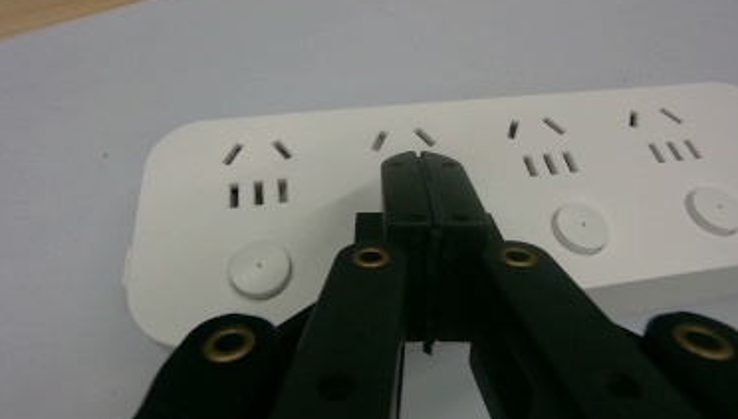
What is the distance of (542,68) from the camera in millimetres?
198

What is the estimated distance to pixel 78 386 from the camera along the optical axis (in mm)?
121

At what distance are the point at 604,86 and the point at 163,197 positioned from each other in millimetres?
187

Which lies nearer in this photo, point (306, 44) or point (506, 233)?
point (506, 233)

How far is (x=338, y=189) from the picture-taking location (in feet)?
0.397

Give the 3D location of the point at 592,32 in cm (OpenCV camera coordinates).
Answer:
(11.4, -9.0, 21.4)

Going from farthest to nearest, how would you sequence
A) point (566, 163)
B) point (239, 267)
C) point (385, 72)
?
point (385, 72)
point (566, 163)
point (239, 267)

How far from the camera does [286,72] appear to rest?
0.191m

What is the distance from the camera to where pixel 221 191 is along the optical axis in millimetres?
119

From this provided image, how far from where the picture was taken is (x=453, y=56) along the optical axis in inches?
7.91

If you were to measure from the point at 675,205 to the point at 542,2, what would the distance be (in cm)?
15.3

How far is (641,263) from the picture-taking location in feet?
0.365

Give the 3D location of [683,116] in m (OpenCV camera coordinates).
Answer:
(0.106, -0.031, 0.140)

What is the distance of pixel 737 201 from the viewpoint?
12.0 centimetres

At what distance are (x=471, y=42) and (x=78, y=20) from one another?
0.186 meters

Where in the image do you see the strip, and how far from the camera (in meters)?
(602,171), 0.127 meters

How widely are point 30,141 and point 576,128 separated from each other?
0.647ft

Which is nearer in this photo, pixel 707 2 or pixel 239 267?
pixel 239 267
